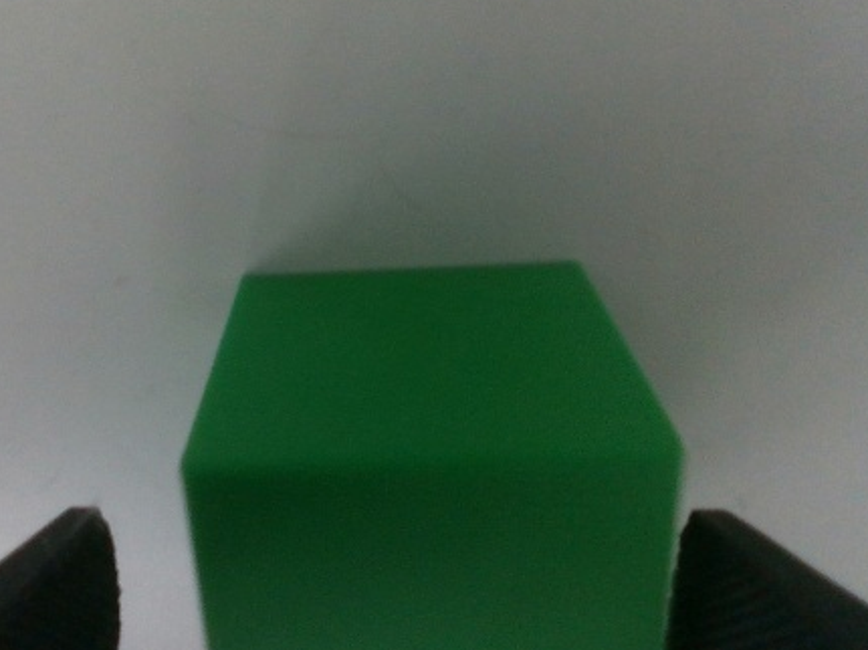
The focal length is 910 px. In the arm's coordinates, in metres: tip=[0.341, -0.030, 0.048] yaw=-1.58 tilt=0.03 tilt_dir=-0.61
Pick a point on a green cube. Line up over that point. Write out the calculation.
Green cube: pixel (426, 475)
Where the gripper would land: (389, 583)
Error right in the image ~ 0.003 m
Error up in the image ~ 0.026 m
Image right, in the arm's axes = (cos(yaw), sin(yaw)) = (cos(-1.58), sin(-1.58)) = (-0.009, -1.000)
Image up, in the arm's axes = (-sin(yaw), cos(yaw)) = (1.000, -0.009)
Move = error right * image right + error up * image up = 0.003 * (-0.009, -1.000) + 0.026 * (1.000, -0.009) = (0.026, -0.003) m
Goal = tip + move = (0.341, -0.030) + (0.026, -0.003) = (0.367, -0.033) m
Distance to move = sqrt(0.026**2 + (-0.003)**2) = 0.026 m
Already lined up (within 0.02 m)? 0.026 >= 0.02, so no
